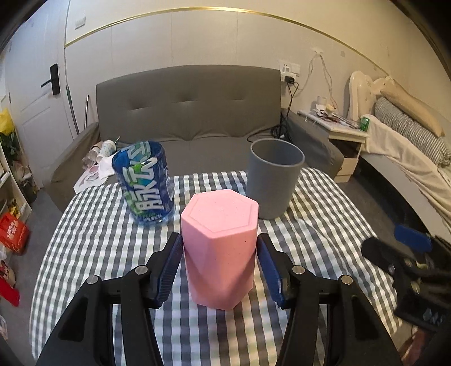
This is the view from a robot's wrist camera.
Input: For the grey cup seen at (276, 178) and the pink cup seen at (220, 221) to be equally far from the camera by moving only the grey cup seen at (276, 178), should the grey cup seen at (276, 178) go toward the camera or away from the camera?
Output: Toward the camera
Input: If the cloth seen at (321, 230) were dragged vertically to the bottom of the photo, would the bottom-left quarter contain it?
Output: No
